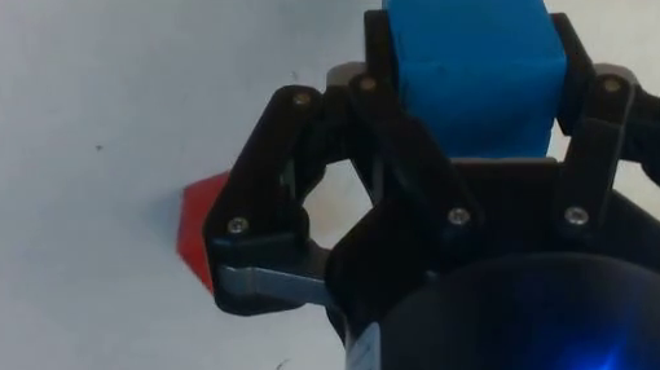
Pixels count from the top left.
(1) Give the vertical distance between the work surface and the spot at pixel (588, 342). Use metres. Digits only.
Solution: 0.266
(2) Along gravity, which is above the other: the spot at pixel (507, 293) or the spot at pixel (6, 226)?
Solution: spot at pixel (507, 293)
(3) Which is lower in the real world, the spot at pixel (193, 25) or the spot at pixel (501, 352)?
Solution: spot at pixel (193, 25)
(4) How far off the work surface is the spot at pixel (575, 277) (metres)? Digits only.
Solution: 0.255
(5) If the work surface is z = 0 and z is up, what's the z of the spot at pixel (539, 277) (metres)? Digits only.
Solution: 0.254
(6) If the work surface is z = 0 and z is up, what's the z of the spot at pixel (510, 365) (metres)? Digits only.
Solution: 0.268
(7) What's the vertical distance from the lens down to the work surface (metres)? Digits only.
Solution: 0.329
